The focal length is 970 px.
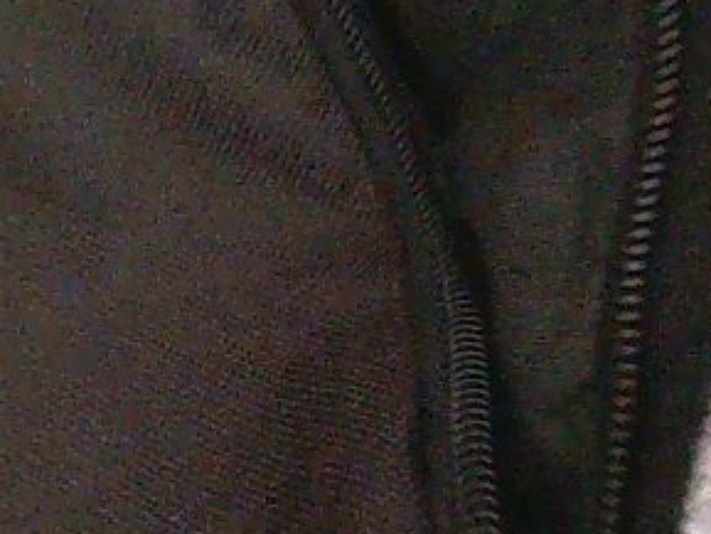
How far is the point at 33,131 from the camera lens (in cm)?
16.5

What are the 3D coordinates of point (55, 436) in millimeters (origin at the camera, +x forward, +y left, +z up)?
(164, 52, -30)

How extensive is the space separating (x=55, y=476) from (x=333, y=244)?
0.207ft

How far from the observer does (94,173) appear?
16.6cm

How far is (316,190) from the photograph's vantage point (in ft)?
0.546

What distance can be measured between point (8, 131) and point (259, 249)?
0.047 metres

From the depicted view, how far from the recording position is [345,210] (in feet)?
0.543

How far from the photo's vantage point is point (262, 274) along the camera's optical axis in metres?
0.167

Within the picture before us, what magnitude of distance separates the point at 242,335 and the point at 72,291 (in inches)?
1.20

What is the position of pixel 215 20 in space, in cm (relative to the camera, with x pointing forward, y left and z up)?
(16.5, 2.3, 4.0)

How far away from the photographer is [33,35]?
0.163 meters

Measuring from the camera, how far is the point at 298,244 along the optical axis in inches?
6.56

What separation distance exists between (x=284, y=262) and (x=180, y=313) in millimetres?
20

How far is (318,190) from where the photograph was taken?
0.167 metres

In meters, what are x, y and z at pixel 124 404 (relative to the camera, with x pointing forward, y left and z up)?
(0.165, 0.040, -0.024)

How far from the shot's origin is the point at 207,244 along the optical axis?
16.7 cm

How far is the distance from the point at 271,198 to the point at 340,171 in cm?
1.3

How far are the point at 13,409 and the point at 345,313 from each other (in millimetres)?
60
